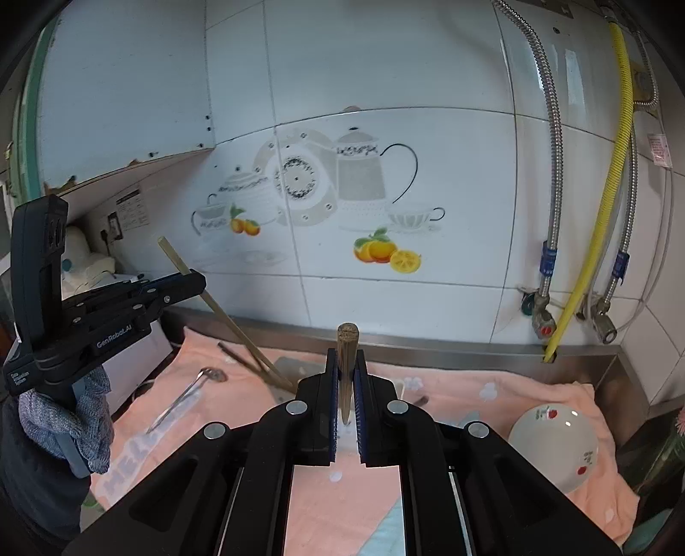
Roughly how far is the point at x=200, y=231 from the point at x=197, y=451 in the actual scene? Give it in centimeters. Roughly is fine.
About 50 cm
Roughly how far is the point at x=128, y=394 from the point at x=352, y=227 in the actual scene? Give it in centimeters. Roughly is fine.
About 67 cm
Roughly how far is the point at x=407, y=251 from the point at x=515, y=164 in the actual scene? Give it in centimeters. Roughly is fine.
About 20 cm
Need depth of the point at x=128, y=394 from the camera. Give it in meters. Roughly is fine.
About 0.46 m
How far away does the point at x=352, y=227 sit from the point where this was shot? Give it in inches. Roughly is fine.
About 15 in
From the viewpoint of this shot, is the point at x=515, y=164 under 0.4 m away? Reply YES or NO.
YES
